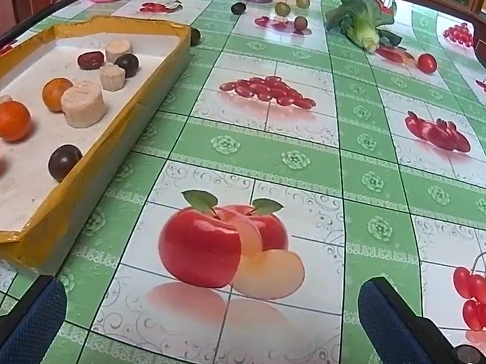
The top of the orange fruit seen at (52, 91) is 2.7 cm above the table.
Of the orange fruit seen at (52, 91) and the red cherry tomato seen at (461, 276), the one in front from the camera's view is the red cherry tomato.
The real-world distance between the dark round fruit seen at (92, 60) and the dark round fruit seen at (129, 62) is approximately 4.6 cm.
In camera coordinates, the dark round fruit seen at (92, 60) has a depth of 34.8 cm.
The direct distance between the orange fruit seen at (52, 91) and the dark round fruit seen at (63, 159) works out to 9.2 cm.
